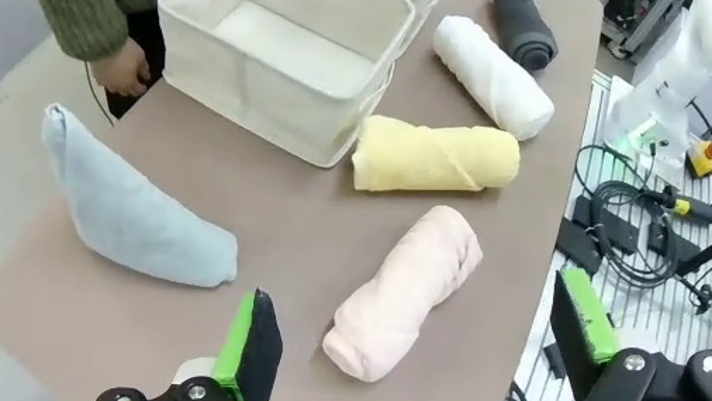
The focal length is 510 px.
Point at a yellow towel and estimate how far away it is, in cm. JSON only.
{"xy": [398, 155], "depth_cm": 60.6}
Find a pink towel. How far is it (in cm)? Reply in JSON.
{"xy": [429, 263], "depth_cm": 53.2}
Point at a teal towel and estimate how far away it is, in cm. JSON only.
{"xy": [127, 218], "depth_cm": 44.9}
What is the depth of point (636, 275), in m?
0.82
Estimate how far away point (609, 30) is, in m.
2.52
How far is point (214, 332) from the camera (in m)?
0.51
